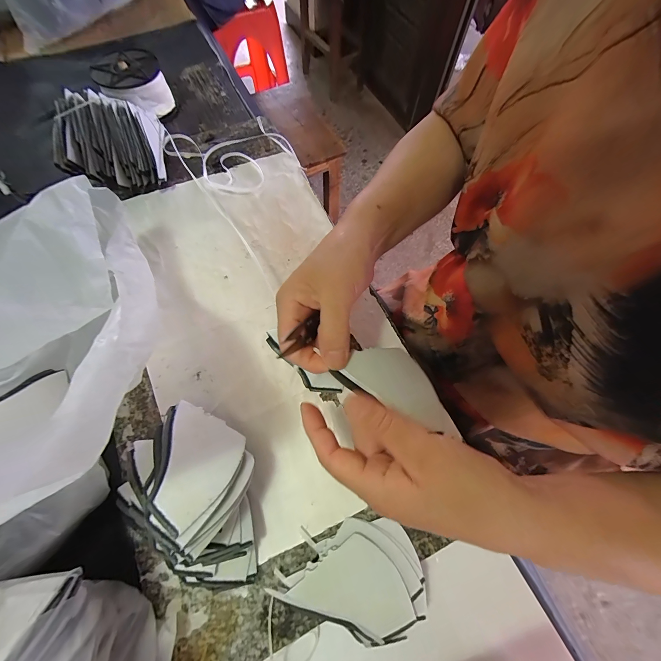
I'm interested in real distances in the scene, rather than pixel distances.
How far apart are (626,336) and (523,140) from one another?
173 mm

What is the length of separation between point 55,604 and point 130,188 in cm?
41.5

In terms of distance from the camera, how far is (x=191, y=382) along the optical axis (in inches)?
11.65

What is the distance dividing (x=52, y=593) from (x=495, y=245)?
408 millimetres

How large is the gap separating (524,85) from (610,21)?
0.051m

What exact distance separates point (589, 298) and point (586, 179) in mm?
81

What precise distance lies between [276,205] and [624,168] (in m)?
0.333

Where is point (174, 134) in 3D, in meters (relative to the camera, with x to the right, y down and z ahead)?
(-0.227, -0.285, 0.426)

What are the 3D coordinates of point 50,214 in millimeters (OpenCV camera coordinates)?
(-223, -92, 233)

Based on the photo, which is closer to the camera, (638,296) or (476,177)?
(638,296)

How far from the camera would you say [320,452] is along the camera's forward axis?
19.9cm

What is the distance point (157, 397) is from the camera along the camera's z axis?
0.289m

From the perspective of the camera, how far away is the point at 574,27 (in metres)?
0.187

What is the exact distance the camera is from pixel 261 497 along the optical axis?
0.838 feet

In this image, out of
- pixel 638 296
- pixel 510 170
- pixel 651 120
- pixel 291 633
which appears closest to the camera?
pixel 651 120

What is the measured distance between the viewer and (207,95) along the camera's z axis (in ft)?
1.595

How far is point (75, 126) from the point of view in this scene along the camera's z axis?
347mm

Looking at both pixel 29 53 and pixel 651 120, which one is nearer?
pixel 651 120

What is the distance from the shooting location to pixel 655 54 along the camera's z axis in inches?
6.04

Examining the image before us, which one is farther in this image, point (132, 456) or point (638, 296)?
point (132, 456)

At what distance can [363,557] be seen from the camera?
0.779 ft

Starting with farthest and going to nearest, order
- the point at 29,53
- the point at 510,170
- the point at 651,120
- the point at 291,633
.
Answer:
the point at 29,53 → the point at 510,170 → the point at 291,633 → the point at 651,120

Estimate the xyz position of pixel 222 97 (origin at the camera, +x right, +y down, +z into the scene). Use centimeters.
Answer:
(-17.9, -38.7, 48.5)
